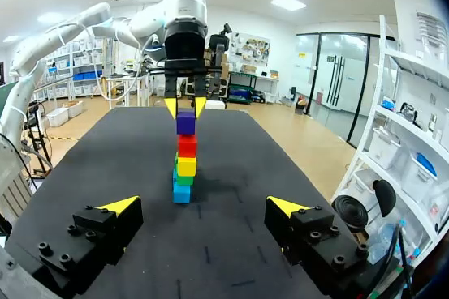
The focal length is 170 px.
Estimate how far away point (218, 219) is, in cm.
27.8
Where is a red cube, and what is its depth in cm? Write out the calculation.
Location: (187, 143)
Opposite edges: (187, 135), (187, 156)
Apparent size = 156 − 135 = 21 px
Real size ≈ 3.5 cm
Depth = focal length × real size / apparent size = 170 × 3.5 / 21 = 28.3 cm
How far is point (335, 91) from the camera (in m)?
3.019
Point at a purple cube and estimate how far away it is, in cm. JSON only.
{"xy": [185, 121], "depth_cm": 27.4}
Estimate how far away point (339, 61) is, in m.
2.730
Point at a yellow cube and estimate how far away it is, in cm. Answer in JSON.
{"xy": [187, 164], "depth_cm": 28.0}
